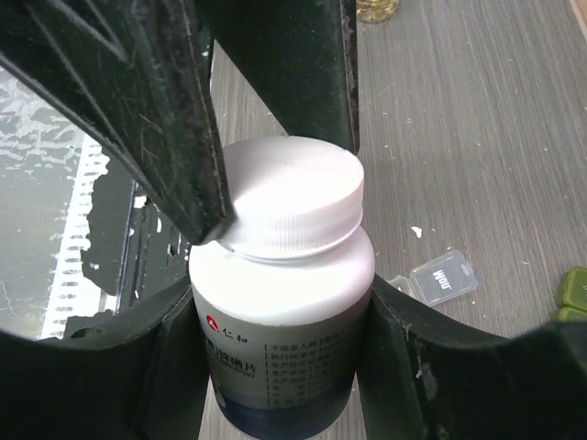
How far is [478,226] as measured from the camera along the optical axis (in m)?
0.287

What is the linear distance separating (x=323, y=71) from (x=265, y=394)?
0.088 m

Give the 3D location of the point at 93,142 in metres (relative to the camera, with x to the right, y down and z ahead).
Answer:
(-0.201, -0.084, 0.368)

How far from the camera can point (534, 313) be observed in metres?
0.261

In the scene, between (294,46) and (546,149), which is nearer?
(294,46)

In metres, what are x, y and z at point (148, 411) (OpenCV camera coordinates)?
(-0.029, 0.039, 0.074)

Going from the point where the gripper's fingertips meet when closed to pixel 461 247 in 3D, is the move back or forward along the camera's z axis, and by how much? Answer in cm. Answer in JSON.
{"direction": "forward", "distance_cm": 13.4}

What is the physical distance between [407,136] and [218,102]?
18.9 cm

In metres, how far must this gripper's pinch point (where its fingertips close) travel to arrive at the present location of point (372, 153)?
0.205

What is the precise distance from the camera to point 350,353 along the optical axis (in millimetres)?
102

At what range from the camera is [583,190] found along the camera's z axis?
28.4cm

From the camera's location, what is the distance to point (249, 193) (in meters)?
0.080

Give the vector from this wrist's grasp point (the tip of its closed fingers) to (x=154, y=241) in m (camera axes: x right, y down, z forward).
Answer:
(-0.119, -0.002, 0.175)

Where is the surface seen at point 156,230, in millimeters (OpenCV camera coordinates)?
(-120, 6, 328)

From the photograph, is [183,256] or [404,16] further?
[404,16]

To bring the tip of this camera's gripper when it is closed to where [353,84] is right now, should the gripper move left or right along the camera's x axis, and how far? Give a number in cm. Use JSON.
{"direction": "right", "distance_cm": 2.0}

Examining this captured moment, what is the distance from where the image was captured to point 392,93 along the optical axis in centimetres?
33.9

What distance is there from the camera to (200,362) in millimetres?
114

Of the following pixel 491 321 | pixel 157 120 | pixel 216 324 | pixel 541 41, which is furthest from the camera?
pixel 541 41

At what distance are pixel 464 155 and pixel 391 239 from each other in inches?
3.93

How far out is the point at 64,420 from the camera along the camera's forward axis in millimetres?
53

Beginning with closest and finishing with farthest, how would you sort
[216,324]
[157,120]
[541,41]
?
[157,120] → [216,324] → [541,41]

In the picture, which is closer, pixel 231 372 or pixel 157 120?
pixel 157 120

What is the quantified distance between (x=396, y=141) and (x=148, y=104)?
0.293 meters

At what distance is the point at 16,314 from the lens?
318mm

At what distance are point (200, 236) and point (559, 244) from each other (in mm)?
300
